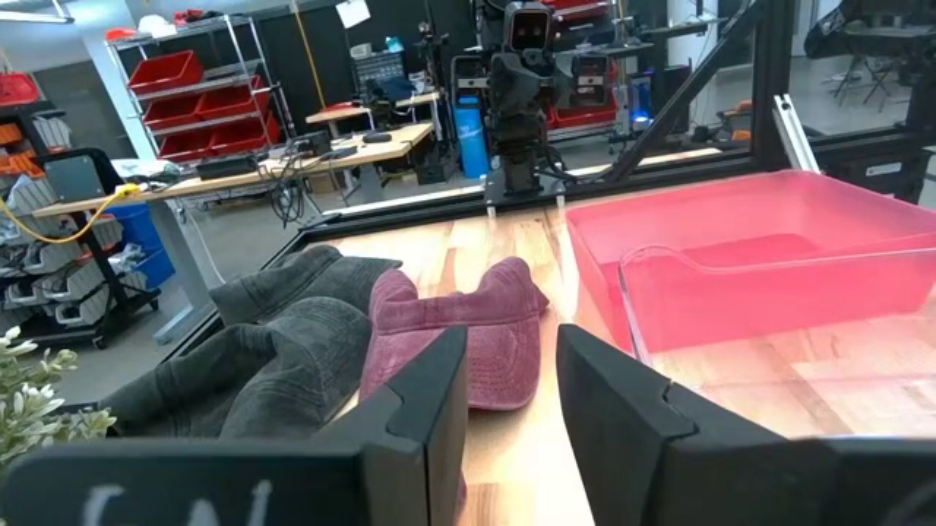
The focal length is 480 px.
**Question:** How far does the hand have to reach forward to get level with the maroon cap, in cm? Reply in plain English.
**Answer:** 22.7 cm ahead.

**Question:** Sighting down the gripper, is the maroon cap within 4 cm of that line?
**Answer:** no

